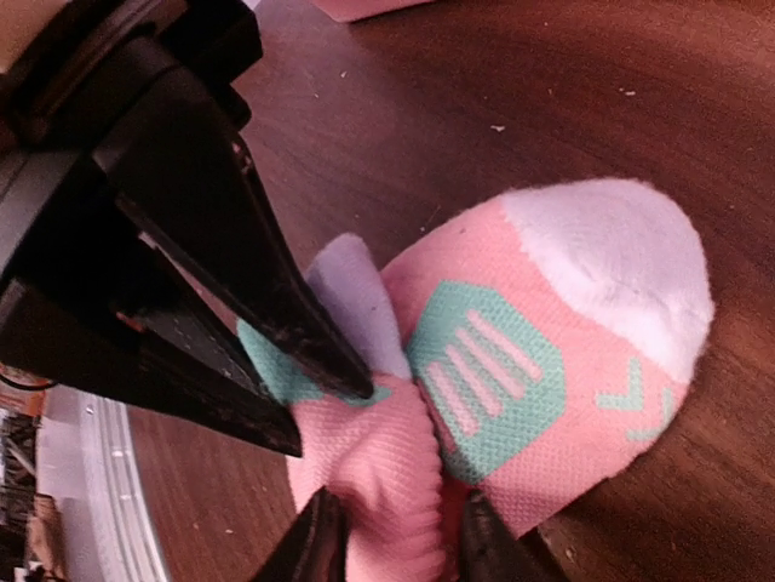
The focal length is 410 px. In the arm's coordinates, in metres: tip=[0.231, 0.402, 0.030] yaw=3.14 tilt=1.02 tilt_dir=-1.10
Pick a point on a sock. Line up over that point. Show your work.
Sock: at (569, 352)
Going straight down, the gripper lands at: (400, 508)
Gap right in the image ≈ 0.045 m
Gap up in the image ≈ 0.033 m
Image right, in the arm's axes = (cos(yaw), sin(yaw)) = (cos(3.14), sin(3.14)) = (-1.000, 0.002)
Image up, in the arm's axes = (-sin(yaw), cos(yaw)) = (-0.002, -1.000)
Move = gap right · image right + gap up · image up = 0.045 · (-1.000, 0.002) + 0.033 · (-0.002, -1.000) = (-0.045, -0.033) m
New position = tip + move = (0.231, 0.402) + (-0.045, -0.033) = (0.186, 0.369) m
Distance to move = √((-0.045)² + (-0.033)²) = 0.056 m
Lined up to begin with (within 0.02 m)? 0.056 ≥ 0.02, so no
